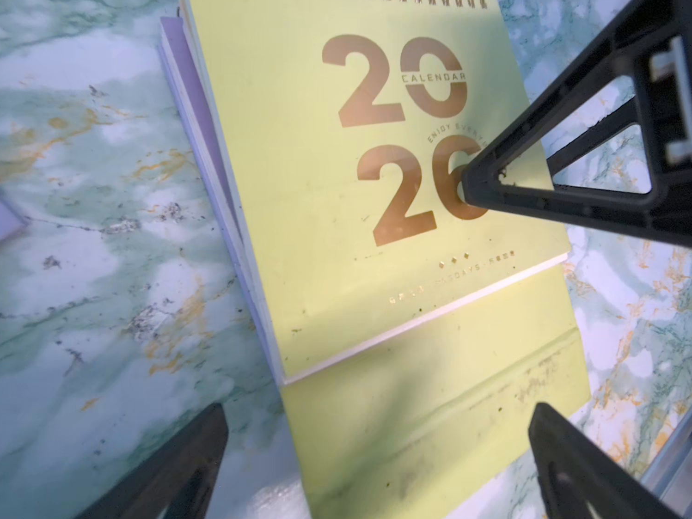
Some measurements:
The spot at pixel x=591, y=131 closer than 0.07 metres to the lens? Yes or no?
no
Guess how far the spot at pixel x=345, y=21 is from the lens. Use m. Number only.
0.122
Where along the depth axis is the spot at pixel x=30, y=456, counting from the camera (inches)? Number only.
4.5
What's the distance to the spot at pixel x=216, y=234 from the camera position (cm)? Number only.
13.6
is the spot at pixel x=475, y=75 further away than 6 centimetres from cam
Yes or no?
yes
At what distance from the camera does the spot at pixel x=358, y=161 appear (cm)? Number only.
11.8
